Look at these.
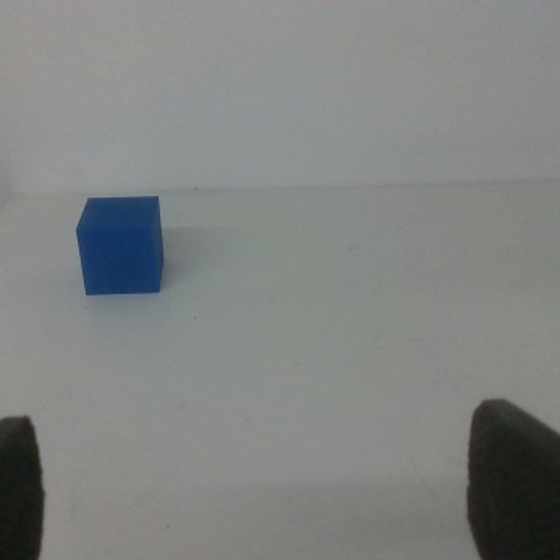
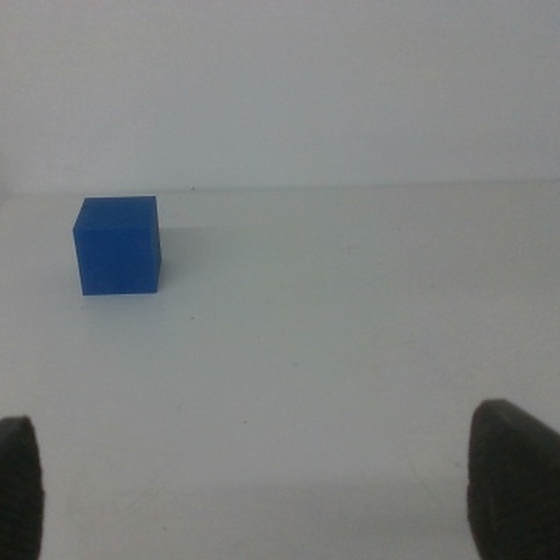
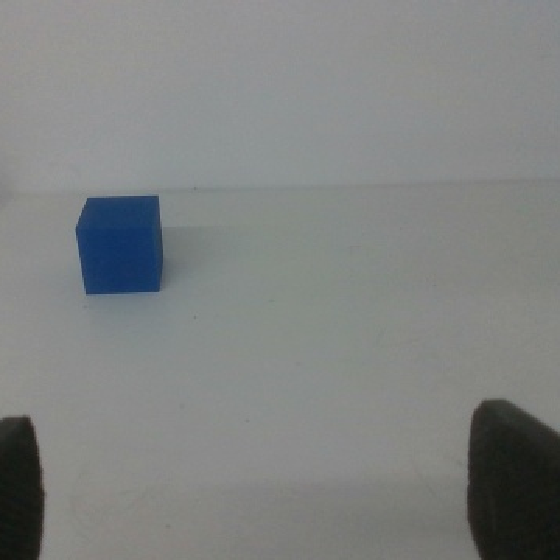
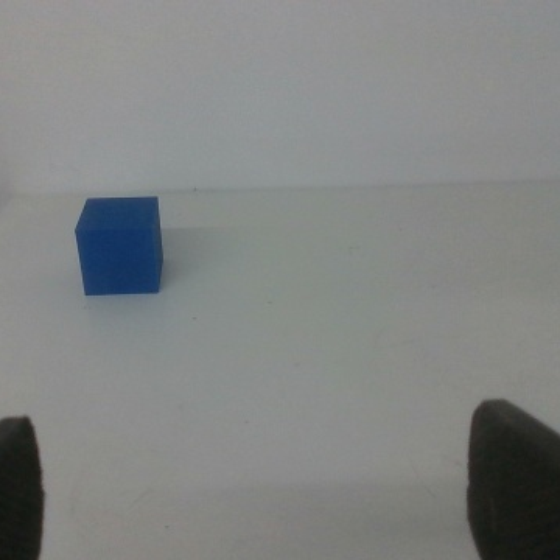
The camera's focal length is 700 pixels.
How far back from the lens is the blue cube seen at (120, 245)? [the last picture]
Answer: 472 millimetres
